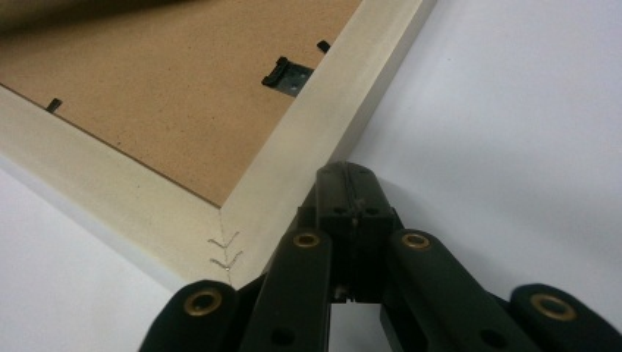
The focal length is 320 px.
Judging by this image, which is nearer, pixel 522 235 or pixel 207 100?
pixel 522 235

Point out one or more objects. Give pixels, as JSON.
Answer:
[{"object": "small black hanger clip", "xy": [286, 72]}]

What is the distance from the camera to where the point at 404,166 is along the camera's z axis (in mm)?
118

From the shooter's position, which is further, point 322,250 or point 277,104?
point 277,104

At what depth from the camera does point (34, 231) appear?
0.426 ft

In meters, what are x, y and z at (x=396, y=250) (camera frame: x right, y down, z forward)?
(0.019, 0.016, 0.068)

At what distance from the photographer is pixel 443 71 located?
0.13 meters

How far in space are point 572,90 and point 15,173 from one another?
0.23 m

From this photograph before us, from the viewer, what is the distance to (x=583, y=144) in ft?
0.36

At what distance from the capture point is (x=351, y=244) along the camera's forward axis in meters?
0.07

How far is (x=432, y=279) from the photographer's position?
59 mm

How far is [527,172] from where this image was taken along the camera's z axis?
4.31 inches

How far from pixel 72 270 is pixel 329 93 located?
116mm

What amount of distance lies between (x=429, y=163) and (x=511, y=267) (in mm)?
42

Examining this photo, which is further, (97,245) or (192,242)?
(97,245)

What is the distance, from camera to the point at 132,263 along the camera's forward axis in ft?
0.38

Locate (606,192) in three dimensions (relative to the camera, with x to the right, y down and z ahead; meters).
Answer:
(0.096, 0.006, 0.103)

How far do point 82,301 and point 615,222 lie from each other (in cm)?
18.0
